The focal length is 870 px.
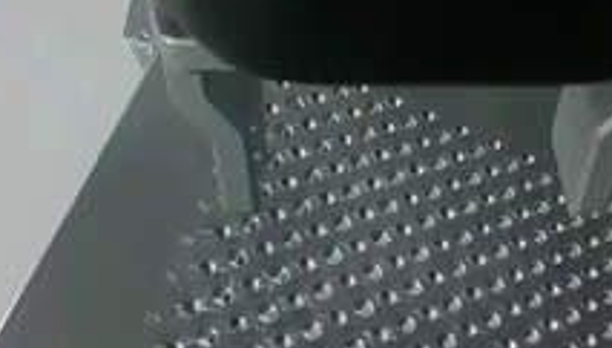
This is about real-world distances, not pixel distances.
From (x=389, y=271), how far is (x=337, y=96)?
0.10 metres

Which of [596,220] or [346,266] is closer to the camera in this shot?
[346,266]

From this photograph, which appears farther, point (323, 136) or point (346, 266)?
point (323, 136)

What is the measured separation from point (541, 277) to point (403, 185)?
0.08 metres

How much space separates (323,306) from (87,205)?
10.9cm

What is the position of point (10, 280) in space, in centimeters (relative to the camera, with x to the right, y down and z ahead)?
(-11.5, 4.1, 34.8)

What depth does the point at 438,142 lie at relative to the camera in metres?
0.46

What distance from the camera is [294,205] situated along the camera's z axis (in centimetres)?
40.9

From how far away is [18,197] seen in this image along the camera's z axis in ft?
1.23

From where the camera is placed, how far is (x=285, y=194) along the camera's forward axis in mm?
409

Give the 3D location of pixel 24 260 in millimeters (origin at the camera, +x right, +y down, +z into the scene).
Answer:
(-112, 34, 355)

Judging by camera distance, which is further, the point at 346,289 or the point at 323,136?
the point at 323,136

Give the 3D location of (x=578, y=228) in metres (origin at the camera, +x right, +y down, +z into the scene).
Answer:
(0.143, 0.029, 0.453)

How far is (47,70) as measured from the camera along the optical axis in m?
0.43

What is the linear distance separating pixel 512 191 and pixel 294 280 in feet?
0.46

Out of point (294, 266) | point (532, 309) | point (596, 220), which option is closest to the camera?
point (294, 266)

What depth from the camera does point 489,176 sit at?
1.497ft

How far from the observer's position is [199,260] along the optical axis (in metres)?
0.38

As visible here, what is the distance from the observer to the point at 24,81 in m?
0.42

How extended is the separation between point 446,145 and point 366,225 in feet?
0.25

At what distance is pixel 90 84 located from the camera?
429 millimetres

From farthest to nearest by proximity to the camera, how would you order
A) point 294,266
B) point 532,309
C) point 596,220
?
1. point 596,220
2. point 532,309
3. point 294,266

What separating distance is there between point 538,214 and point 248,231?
159 millimetres
